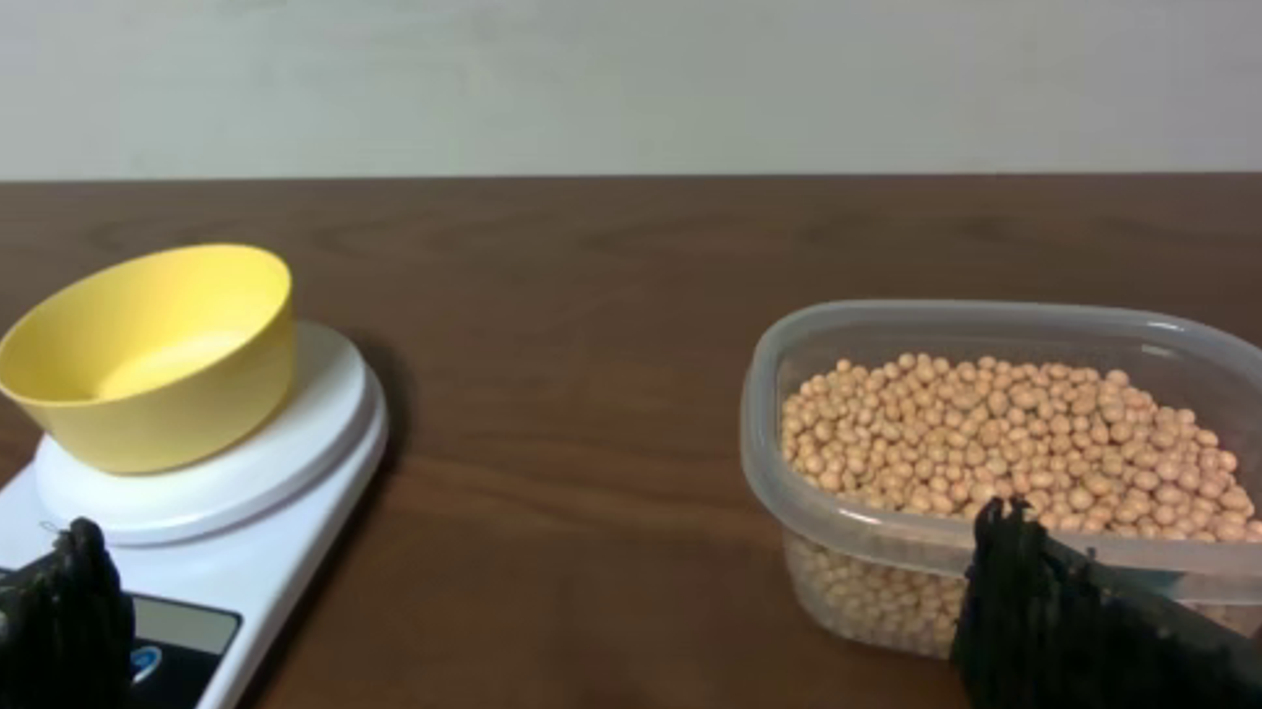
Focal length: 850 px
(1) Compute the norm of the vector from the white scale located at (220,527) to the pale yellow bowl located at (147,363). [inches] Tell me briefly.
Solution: The distance is about 4.3 in.
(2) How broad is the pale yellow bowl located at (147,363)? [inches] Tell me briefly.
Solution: Approximately 3.9 in.
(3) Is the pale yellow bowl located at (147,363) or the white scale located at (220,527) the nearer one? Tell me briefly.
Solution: The nearer one is the white scale.
